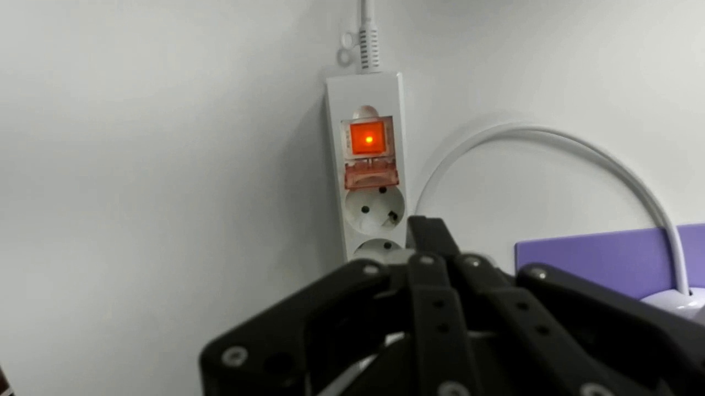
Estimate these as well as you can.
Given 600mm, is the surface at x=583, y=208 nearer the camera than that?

Yes.

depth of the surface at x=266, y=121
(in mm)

Roughly 305mm from the viewpoint.

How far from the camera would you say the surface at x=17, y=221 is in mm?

Estimated at 331mm.

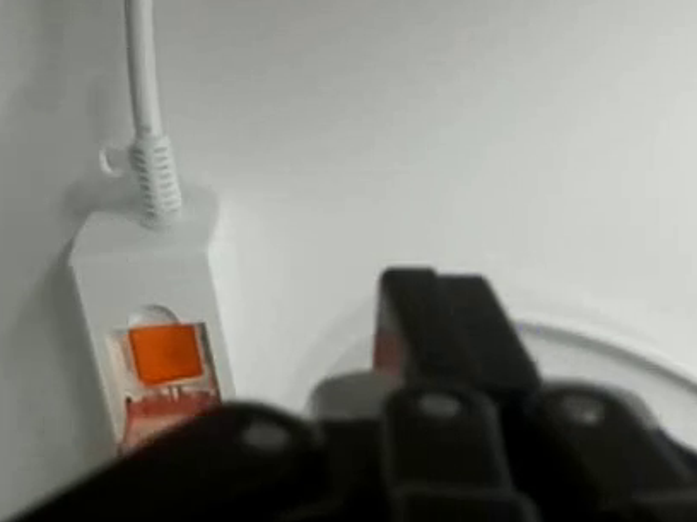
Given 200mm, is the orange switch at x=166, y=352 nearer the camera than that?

No.

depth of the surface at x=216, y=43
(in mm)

Roughly 408mm from the viewpoint.

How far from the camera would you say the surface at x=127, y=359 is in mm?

Estimated at 426mm.

